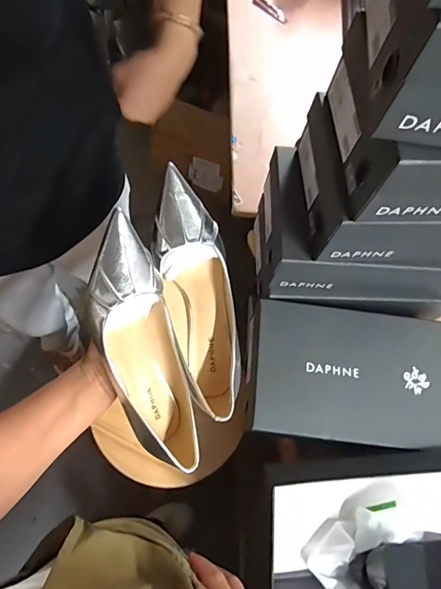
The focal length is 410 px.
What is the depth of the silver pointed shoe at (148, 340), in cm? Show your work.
Edge pixels: (118, 207), (185, 474)
Physical size across the line of sight ~ 26.7 cm
Apparent size = sqrt((185 - 118)**2 + (474 - 207)**2) = 275 px
Depth = focal length * physical size / apparent size = 410 * 26.7 / 275 = 39.8 cm
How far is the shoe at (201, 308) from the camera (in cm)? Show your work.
Edge pixels: (165, 169), (230, 419)
Physical size across the line of sight ~ 26.8 cm
Apparent size = sqrt((230 - 165)**2 + (419 - 169)**2) = 258 px
Depth = focal length * physical size / apparent size = 410 * 26.8 / 258 = 42.6 cm
